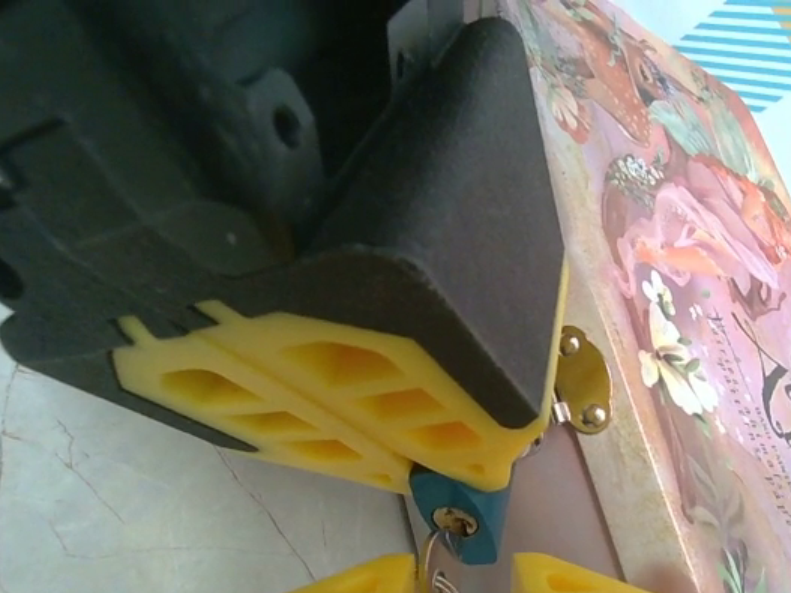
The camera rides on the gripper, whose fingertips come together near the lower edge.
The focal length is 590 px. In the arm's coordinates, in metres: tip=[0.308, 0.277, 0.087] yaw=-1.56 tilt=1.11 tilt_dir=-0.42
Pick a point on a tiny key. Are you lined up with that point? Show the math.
Tiny key: pixel (440, 583)
Going straight down, the gripper lands at: (464, 584)
Gap right in the picture ≈ -0.001 m
Gap up in the picture ≈ 0.001 m
Picture right, in the arm's axes = (cos(yaw), sin(yaw)) = (cos(-1.56), sin(-1.56)) = (0.011, -1.000)
Picture up, in the arm's axes = (-sin(yaw), cos(yaw)) = (1.000, 0.011)
Move = gap right × picture right + gap up × picture up = -0.001 × (0.011, -1.000) + 0.001 × (1.000, 0.011) = (0.001, 0.001) m
New position = tip + move = (0.308, 0.277) + (0.001, 0.001) = (0.309, 0.278) m
Length of the move = √(0.001² + 0.001²) = 0.001 m
Lined up (within 0.02 m)? 0.001 < 0.02, so yes
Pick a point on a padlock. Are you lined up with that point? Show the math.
Padlock: pixel (470, 518)
Going straight down, the gripper lands at: (464, 584)
Gap right in the picture ≈ -0.004 m
Gap up in the picture ≈ 0.009 m
Picture right, in the arm's axes = (cos(yaw), sin(yaw)) = (cos(-1.56), sin(-1.56)) = (0.011, -1.000)
Picture up, in the arm's axes = (-sin(yaw), cos(yaw)) = (1.000, 0.011)
Move = gap right × picture right + gap up × picture up = -0.004 × (0.011, -1.000) + 0.009 × (1.000, 0.011) = (0.009, 0.004) m
New position = tip + move = (0.308, 0.277) + (0.009, 0.004) = (0.317, 0.281) m
Length of the move = √(0.009² + 0.004²) = 0.010 m
Lined up (within 0.02 m)? 0.010 < 0.02, so yes
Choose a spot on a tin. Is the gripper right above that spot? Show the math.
Tin: pixel (703, 301)
Going straight down, the gripper lands at: (464, 584)
Gap right in the picture ≈ 0.074 m
Gap up in the picture ≈ 0.077 m
Picture right, in the arm's axes = (cos(yaw), sin(yaw)) = (cos(-1.56), sin(-1.56)) = (0.011, -1.000)
Picture up, in the arm's axes = (-sin(yaw), cos(yaw)) = (1.000, 0.011)
Move = gap right × picture right + gap up × picture up = 0.074 × (0.011, -1.000) + 0.077 × (1.000, 0.011) = (0.078, -0.073) m
New position = tip + move = (0.308, 0.277) + (0.078, -0.073) = (0.386, 0.204) m
Length of the move = √(0.078² + (-0.073)²) = 0.107 m
Lined up (within 0.02 m)? 0.107 ≥ 0.02, so no
